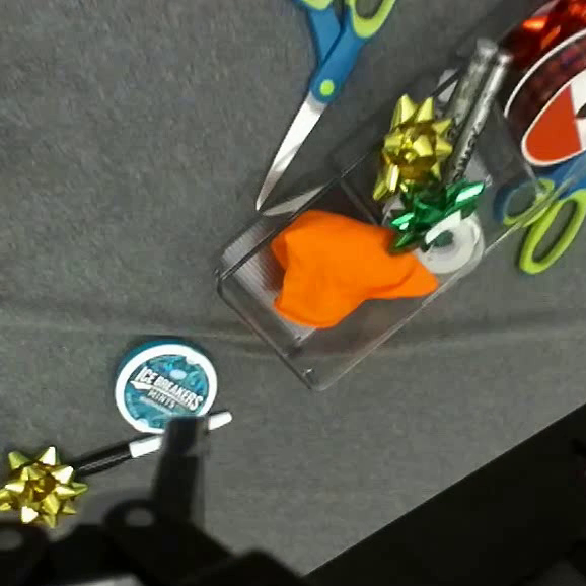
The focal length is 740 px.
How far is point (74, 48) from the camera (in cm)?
45.1
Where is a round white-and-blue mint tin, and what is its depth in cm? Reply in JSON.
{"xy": [165, 386], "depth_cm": 56.9}
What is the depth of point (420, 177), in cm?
46.8
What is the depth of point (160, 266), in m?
0.535
